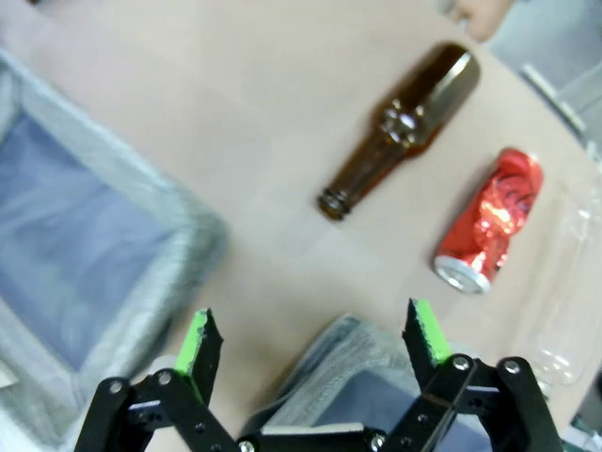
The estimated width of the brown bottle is 45 millimetres.
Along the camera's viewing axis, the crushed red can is 243 millimetres out.
